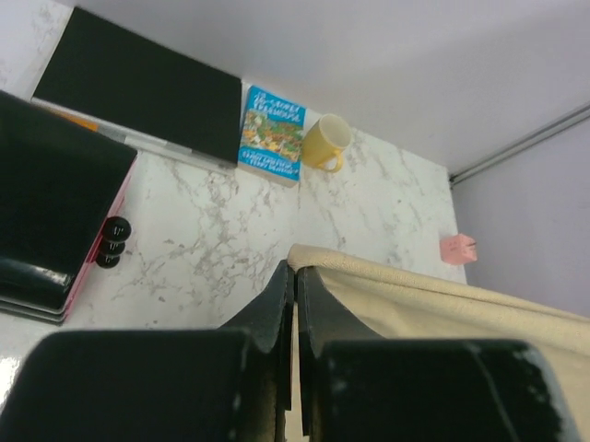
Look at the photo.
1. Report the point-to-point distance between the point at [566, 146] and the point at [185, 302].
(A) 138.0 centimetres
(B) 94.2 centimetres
B
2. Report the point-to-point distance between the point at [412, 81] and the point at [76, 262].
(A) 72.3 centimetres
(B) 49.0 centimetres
A
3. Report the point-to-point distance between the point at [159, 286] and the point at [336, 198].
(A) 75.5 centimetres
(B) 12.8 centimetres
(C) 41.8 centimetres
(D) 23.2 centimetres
C
